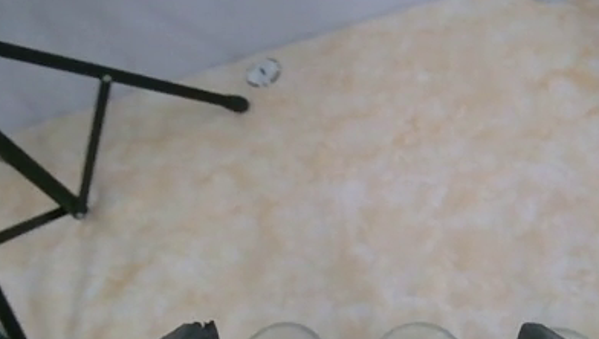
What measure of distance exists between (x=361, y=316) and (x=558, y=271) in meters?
0.170

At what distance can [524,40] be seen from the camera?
670 millimetres

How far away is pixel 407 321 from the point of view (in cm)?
54.0

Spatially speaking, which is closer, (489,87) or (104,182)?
(489,87)

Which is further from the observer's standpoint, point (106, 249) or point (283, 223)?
point (106, 249)

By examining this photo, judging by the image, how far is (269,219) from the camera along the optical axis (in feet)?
2.127

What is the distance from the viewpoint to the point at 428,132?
64.4 cm

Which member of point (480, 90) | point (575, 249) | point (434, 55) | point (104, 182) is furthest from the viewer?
point (104, 182)

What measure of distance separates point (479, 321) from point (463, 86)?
0.252 m

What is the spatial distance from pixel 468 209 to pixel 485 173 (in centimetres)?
4.1

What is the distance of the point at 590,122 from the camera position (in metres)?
0.589

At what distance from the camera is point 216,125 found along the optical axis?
0.744 meters

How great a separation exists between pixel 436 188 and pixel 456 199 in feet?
0.073

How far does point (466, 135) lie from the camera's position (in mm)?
627

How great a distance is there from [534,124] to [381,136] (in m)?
0.148

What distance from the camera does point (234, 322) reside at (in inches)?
23.47

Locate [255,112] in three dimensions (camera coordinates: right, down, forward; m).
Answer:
(-0.044, -0.060, 0.736)

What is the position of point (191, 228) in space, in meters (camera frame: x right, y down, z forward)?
(-0.105, 0.060, 0.674)

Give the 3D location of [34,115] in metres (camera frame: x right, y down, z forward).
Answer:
(-0.311, -0.062, 0.840)

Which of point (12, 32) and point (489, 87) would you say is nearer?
point (489, 87)

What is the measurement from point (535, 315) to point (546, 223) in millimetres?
85

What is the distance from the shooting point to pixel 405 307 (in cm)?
54.7

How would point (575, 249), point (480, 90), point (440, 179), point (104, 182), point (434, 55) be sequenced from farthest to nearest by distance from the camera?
1. point (104, 182)
2. point (434, 55)
3. point (480, 90)
4. point (440, 179)
5. point (575, 249)
